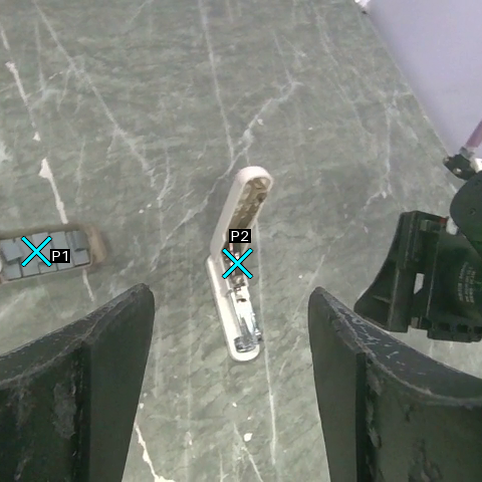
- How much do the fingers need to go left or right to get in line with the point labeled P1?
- 6.7 inches to the left
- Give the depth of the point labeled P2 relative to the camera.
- ~15.6 inches
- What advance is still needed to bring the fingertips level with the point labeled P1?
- ~5.4 inches
